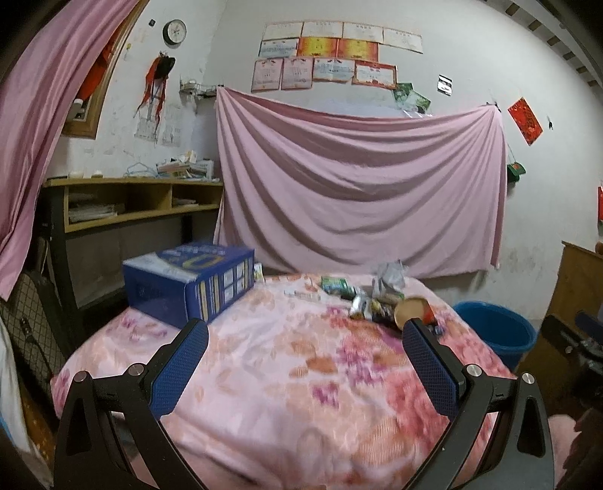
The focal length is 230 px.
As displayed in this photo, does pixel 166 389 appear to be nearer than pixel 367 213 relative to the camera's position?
Yes

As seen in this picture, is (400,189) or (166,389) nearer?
(166,389)

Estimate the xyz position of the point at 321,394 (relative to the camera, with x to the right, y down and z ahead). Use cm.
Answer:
(1.7, 13.0, 18.8)

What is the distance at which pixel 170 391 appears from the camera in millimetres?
65

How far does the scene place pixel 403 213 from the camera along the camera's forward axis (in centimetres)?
121.5

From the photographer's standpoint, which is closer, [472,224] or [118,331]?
[118,331]

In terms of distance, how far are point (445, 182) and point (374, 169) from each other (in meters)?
0.447

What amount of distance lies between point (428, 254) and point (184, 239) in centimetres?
160.0

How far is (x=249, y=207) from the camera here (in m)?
1.265

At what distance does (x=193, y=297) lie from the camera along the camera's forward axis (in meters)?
0.251

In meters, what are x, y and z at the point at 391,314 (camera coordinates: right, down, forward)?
(0.126, 0.085, 0.305)

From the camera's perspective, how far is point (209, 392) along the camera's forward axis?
0.562ft

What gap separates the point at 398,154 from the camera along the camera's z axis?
1.143m

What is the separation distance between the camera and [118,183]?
568mm

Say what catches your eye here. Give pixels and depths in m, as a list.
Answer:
- floral blanket (286, 377): 0.211 m

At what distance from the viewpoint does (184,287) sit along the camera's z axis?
23.9cm

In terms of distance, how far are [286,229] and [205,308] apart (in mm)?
1038

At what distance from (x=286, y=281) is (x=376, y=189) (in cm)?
93.7
